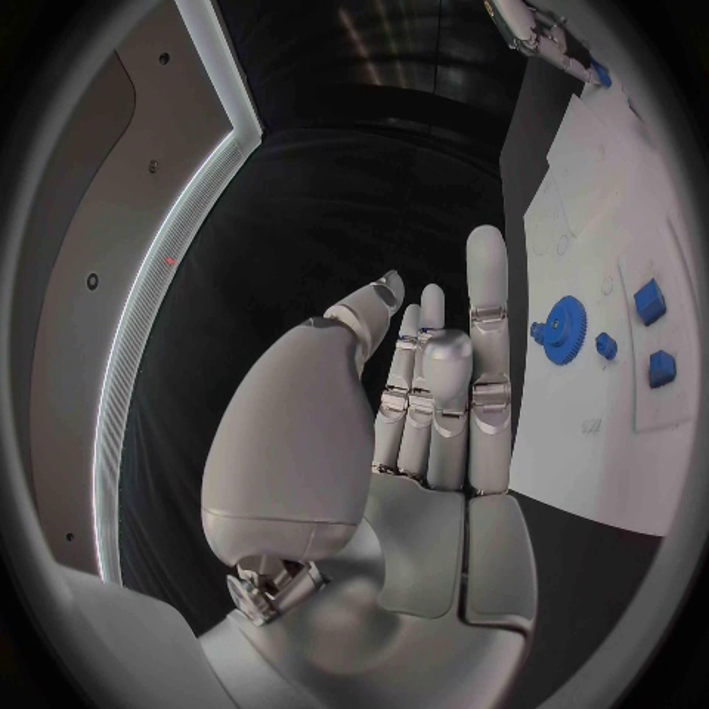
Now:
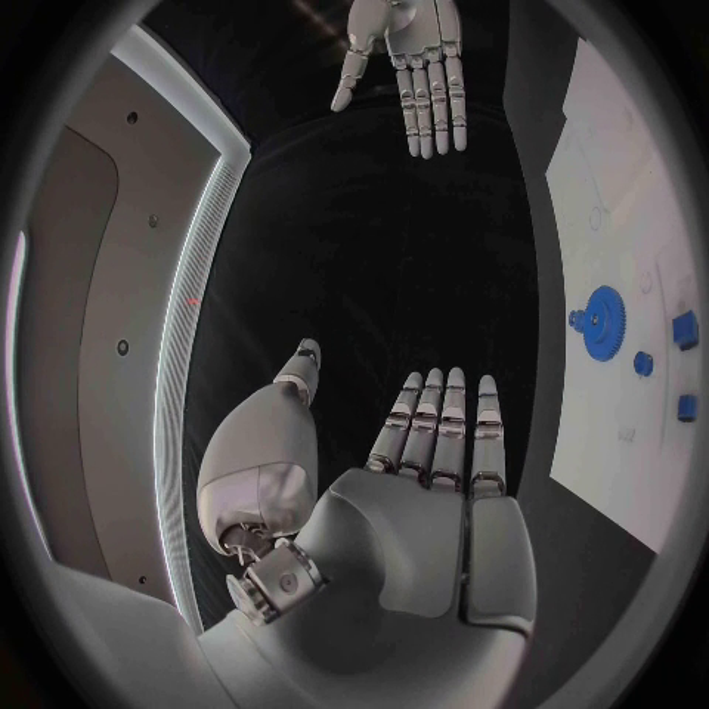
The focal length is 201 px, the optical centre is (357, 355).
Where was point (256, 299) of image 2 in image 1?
[233, 277]
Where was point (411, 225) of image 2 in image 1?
[395, 248]
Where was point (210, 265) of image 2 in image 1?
[196, 232]
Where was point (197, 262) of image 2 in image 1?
[184, 224]
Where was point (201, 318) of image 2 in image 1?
[175, 281]
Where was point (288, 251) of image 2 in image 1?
[274, 241]
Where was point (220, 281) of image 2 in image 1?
[202, 251]
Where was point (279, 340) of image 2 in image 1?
[247, 322]
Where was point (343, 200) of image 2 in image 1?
[337, 209]
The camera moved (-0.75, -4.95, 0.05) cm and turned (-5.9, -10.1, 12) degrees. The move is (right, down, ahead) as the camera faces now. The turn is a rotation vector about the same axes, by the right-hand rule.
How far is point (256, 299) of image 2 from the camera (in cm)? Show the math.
In image 1: (233, 277)
Lens distortion: too large to triangulate
Depth ≈ 83.9 cm
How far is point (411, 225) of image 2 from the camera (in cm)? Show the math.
In image 1: (395, 248)
Lens distortion: too large to triangulate
Depth ≈ 55.7 cm
